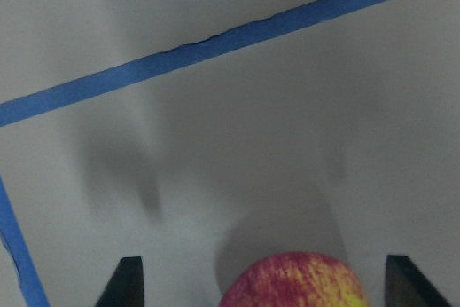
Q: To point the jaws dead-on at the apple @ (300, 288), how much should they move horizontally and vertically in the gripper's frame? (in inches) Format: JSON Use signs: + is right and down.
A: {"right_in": 0.4, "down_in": 0.2}
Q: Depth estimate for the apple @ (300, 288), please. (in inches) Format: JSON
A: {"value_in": 5.8}
